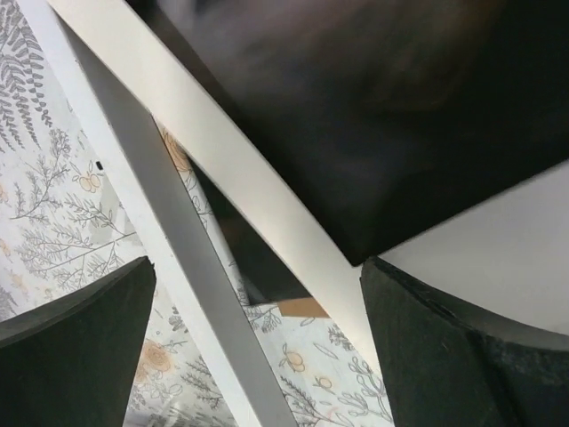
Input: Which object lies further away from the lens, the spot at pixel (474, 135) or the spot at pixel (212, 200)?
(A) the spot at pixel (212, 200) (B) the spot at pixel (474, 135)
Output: A
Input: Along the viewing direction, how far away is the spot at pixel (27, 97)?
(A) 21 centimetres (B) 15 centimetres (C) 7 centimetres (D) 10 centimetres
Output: A
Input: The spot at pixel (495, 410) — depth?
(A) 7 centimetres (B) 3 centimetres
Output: A
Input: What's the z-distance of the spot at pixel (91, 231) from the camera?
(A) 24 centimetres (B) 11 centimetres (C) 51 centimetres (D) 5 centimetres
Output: A
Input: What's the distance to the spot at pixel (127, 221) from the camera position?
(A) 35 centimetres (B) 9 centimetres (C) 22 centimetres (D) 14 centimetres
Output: C
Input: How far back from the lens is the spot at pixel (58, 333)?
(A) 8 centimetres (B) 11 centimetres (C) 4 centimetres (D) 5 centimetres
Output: A
